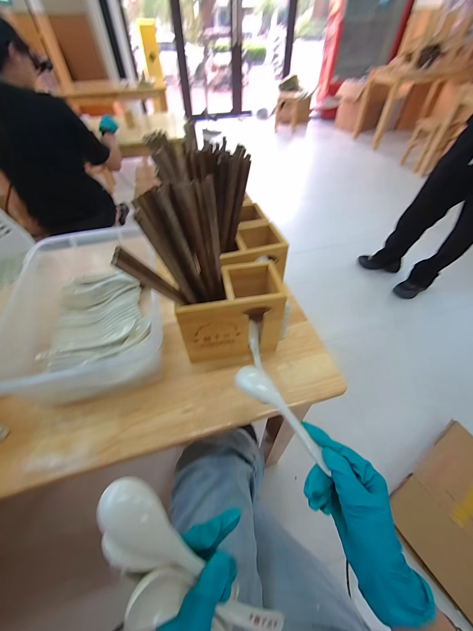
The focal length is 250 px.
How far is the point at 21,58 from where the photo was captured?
901mm

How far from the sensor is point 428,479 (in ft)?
2.909

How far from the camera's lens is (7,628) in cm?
75.5

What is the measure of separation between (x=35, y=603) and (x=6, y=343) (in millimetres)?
1001

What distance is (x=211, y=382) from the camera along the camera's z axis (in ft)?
1.440

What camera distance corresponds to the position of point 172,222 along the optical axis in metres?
0.332

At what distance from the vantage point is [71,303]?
1.756 ft

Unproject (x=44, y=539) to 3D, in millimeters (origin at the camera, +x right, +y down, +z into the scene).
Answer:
(-683, 794, 882)

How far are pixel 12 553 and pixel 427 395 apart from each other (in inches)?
79.53

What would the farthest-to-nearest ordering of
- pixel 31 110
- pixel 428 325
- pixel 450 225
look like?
pixel 428 325
pixel 450 225
pixel 31 110

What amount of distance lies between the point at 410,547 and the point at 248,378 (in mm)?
975

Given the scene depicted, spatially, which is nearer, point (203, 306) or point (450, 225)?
point (203, 306)

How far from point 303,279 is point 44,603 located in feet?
7.032

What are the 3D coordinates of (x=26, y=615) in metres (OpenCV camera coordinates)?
(-0.670, 0.954, 0.792)

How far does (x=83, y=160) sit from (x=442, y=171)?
65.54 inches

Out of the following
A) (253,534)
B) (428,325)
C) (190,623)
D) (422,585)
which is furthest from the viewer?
(428,325)

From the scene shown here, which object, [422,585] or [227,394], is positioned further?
[227,394]

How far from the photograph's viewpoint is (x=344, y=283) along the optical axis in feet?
6.233

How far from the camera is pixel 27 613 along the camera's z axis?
2.607ft

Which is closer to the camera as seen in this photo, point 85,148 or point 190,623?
point 190,623

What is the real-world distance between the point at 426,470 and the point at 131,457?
105.1cm

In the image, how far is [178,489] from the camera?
437 mm

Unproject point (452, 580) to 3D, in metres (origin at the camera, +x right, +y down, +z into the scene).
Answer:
(0.654, 0.800, 0.752)
